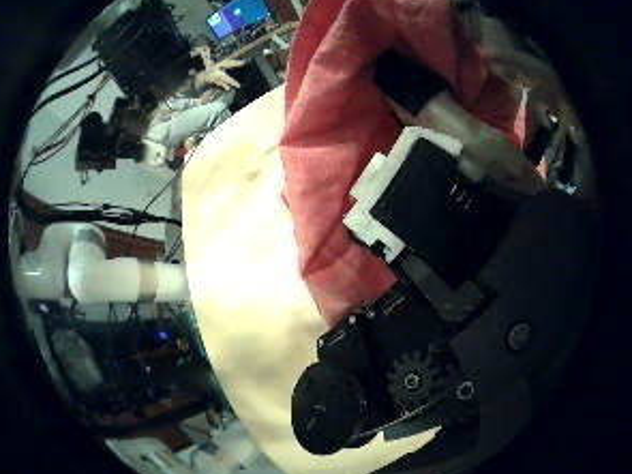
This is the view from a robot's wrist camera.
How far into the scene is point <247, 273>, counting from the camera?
26.8 centimeters.

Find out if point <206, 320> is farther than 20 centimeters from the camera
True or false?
True.

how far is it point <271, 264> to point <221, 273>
11.6 centimeters.

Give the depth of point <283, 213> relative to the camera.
27.0 centimeters.

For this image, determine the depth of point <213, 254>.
29.8 centimeters.

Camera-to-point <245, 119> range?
36.3 centimeters.

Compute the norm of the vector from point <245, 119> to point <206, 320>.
52.6 centimeters.

